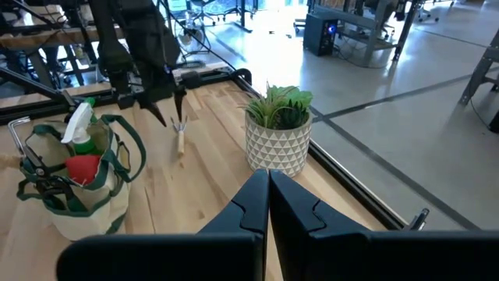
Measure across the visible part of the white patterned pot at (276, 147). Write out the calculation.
Real size: about 12.0 cm
Edge pixels: (246, 144), (308, 146)
Apparent size = sqrt((308 - 246)^2 + (146 - 144)^2) = 62 px
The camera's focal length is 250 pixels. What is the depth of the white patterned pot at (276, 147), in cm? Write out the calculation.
Distance from the camera = focal length * real size / apparent size = 250 * 12.0 / 62 = 48.4 cm
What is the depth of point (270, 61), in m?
3.36
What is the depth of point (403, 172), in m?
1.74
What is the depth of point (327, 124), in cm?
220.3
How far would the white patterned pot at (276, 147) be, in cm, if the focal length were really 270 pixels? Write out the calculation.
Distance from the camera = focal length * real size / apparent size = 270 * 12.0 / 62 = 52.3 cm
